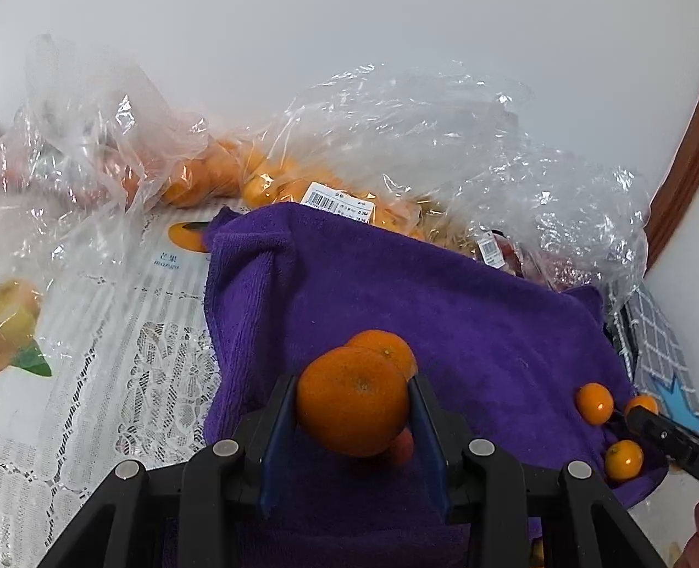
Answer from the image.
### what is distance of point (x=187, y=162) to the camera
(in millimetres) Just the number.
229

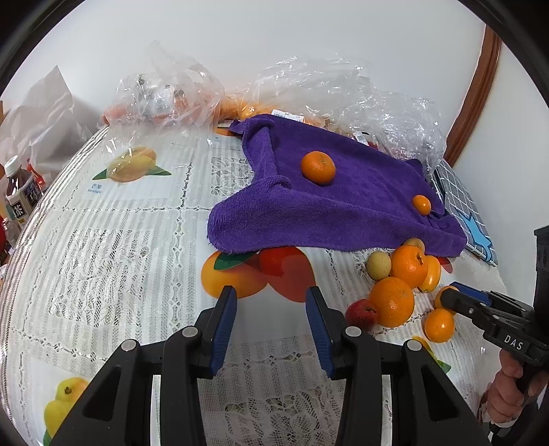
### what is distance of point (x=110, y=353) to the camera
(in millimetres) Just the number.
80

